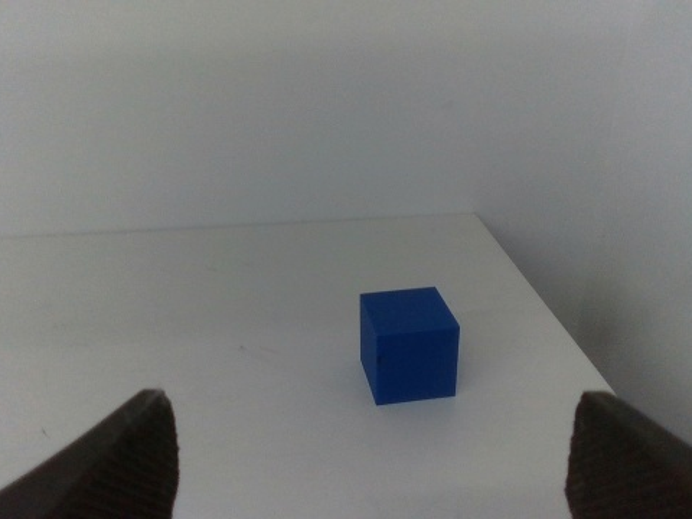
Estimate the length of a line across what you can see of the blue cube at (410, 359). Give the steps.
Real size: about 6.8 cm
Edge pixels: (404, 290), (415, 399)
Size in pixels = sqrt((415 - 404)^2 + (399 - 290)^2) = 110 px
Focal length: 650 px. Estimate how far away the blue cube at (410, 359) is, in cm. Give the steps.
Distance from the camera = focal length * real size / size in pixels = 650 * 6.8 / 110 = 40.2 cm
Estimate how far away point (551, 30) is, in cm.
61.2
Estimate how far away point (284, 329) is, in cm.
48.1
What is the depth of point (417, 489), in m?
0.34
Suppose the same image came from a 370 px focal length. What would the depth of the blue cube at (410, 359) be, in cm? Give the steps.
Distance from the camera = focal length * real size / size in pixels = 370 * 6.8 / 110 = 22.9 cm
